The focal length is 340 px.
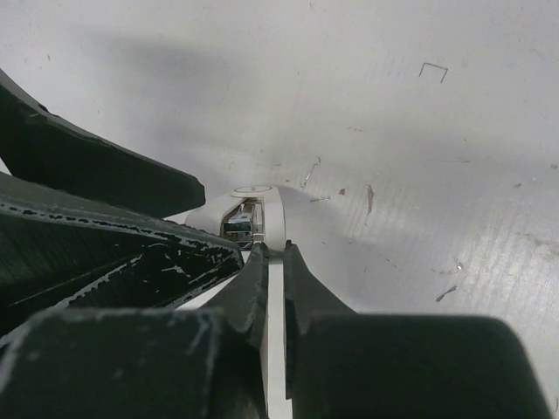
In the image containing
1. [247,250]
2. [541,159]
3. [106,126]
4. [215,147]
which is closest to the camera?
[247,250]

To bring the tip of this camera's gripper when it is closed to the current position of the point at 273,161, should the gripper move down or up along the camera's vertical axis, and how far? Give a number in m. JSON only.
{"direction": "up", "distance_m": 0.049}

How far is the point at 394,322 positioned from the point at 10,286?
4.10 inches

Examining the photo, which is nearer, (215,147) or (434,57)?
(434,57)

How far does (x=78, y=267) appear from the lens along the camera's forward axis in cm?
9.8

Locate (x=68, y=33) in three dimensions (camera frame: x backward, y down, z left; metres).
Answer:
(-0.301, -0.160, 0.190)

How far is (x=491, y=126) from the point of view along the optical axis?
0.552ft

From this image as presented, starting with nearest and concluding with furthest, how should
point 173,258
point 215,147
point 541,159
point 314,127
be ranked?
point 173,258 < point 541,159 < point 314,127 < point 215,147

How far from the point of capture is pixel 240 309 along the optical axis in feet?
0.258

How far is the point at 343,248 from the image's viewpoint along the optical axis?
19.6 cm

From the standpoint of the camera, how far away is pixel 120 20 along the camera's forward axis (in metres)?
0.275

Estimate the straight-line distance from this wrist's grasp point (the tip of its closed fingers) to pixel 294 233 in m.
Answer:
0.060

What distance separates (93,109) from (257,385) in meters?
0.296

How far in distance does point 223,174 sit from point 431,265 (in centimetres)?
14.0

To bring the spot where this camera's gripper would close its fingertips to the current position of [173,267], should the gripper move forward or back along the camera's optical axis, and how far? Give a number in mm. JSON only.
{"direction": "back", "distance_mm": 37}

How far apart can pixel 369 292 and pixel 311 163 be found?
0.269 feet

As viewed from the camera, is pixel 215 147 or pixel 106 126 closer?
pixel 215 147

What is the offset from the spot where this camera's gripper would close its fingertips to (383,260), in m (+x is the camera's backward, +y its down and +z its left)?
(-0.038, 0.009, -0.058)

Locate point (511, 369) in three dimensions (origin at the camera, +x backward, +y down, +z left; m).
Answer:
(-0.031, 0.015, -0.021)

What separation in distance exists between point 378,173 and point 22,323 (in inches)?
6.57

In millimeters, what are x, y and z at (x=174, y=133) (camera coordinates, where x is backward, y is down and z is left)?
(-248, -57, 78)

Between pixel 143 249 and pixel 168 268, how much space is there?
0.011m

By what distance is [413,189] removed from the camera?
0.597 ft

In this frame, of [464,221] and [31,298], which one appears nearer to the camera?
[31,298]

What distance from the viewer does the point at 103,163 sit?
0.161 m

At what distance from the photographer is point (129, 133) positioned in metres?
0.267

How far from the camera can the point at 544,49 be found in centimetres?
16.0
